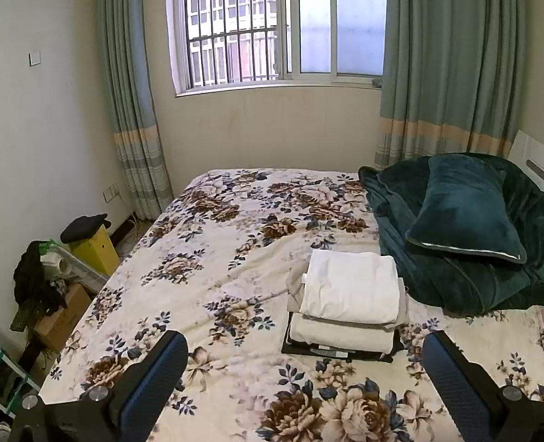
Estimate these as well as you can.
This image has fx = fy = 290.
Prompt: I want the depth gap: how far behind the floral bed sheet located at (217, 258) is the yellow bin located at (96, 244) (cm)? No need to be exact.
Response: 53 cm, approximately.

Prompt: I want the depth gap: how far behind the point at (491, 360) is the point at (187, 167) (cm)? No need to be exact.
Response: 146 cm, approximately.

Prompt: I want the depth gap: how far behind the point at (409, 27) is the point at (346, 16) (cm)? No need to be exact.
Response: 25 cm, approximately.

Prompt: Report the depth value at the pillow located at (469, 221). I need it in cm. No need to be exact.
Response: I'd say 79 cm.

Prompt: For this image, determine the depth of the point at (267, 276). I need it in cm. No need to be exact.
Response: Approximately 99 cm.

